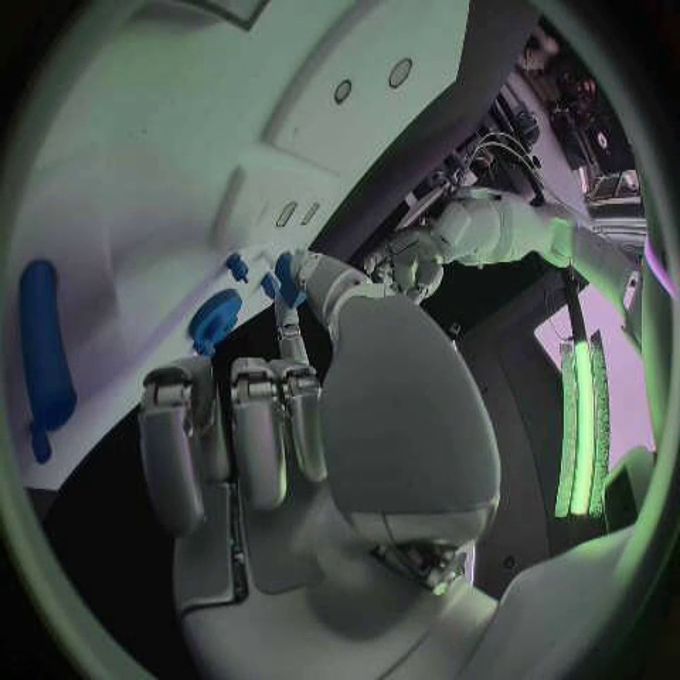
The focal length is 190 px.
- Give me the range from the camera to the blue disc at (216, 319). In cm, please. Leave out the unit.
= 17
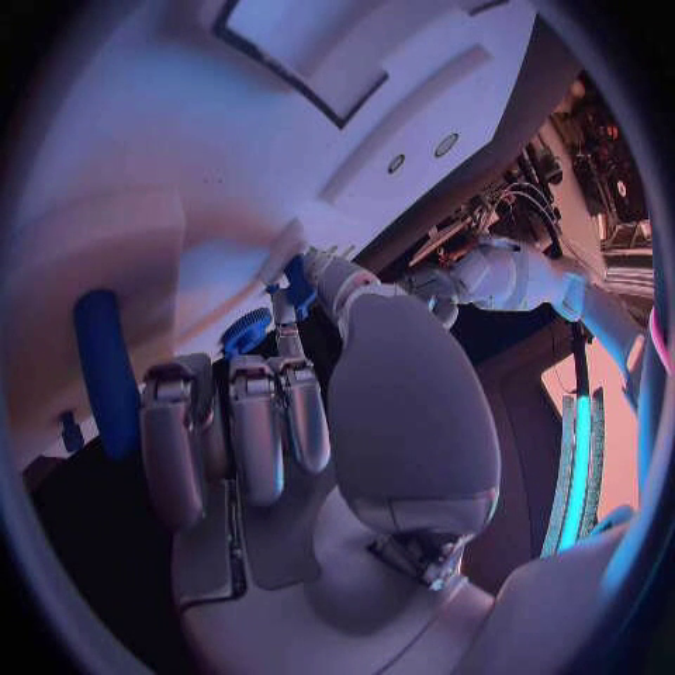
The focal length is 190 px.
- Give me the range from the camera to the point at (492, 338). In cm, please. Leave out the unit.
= 212
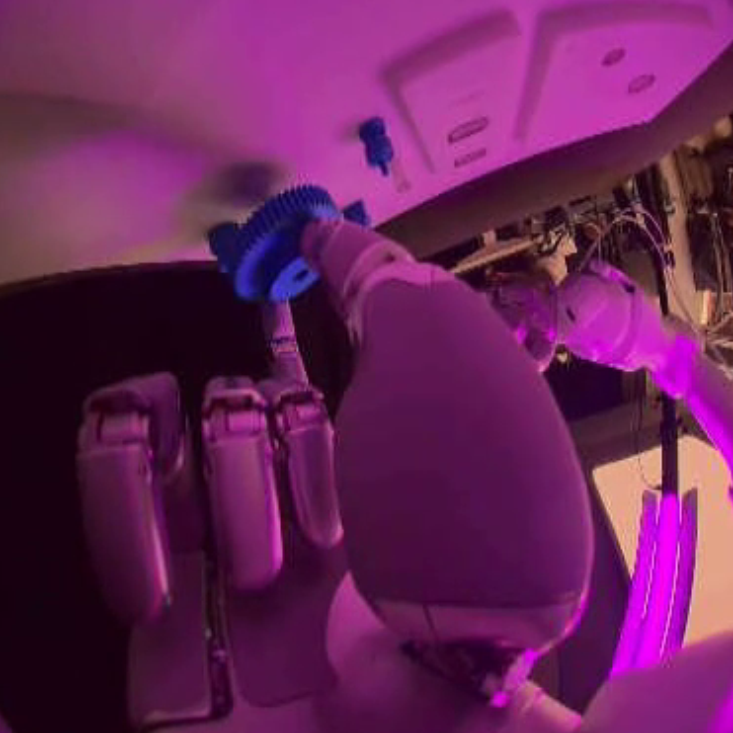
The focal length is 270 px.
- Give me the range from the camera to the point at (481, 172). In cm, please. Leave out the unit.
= 20
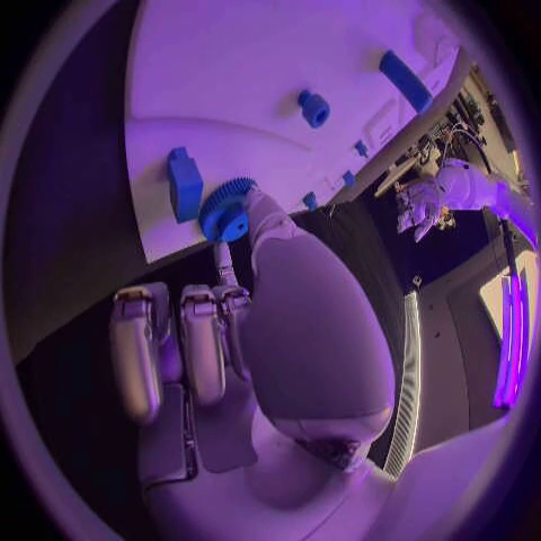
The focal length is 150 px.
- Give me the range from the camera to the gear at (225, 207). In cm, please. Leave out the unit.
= 11
